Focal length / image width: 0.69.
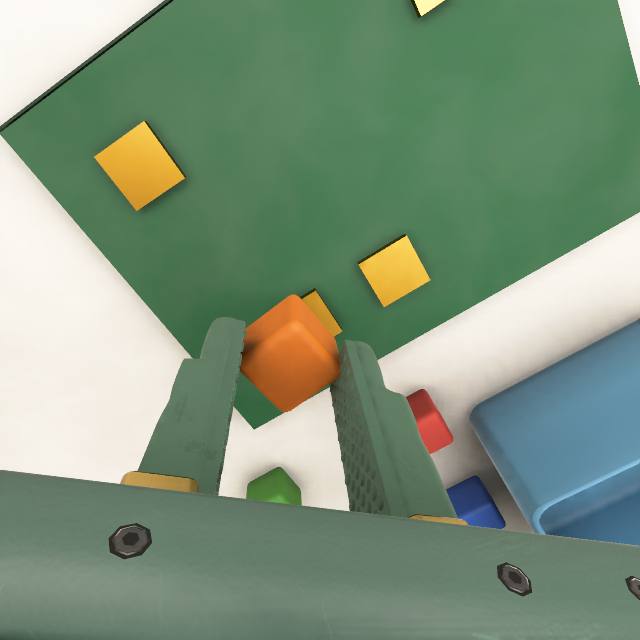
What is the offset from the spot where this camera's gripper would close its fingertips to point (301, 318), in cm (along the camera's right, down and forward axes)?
(0.4, -1.2, -1.1)

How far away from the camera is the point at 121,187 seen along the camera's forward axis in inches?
7.53

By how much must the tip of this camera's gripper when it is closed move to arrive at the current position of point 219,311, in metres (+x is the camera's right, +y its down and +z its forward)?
(-0.039, -0.016, 0.070)

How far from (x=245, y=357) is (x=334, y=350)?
0.03 m

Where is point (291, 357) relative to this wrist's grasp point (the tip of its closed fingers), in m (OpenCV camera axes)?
(0.001, 0.000, -0.011)

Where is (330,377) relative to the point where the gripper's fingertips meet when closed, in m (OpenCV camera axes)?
(0.014, 0.007, -0.007)

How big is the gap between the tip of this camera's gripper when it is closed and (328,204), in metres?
0.09

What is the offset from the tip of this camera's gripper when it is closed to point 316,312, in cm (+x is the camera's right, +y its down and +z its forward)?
(0.9, -1.6, 7.0)

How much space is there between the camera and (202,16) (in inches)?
6.79

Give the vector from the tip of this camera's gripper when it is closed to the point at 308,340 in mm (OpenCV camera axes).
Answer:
(7, -6, -13)

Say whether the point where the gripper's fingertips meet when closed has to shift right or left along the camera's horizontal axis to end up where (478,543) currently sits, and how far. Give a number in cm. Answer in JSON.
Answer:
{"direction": "right", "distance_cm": 3.3}

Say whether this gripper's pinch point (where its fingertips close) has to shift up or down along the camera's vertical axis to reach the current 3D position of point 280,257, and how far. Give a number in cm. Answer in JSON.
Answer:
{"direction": "up", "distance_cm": 4.2}

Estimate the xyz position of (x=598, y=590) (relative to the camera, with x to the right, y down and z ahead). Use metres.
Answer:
(0.039, 0.038, 0.063)

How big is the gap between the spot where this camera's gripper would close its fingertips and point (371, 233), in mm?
87

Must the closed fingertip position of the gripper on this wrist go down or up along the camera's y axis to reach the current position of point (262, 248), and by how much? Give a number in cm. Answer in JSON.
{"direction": "up", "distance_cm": 4.5}

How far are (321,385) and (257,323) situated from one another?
32 mm

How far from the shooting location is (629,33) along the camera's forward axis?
19.7 cm

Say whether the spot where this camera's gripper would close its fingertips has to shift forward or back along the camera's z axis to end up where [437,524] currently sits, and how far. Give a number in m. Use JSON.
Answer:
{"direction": "back", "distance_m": 0.085}

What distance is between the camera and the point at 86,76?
0.18 meters

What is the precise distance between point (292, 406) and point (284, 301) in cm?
3.6
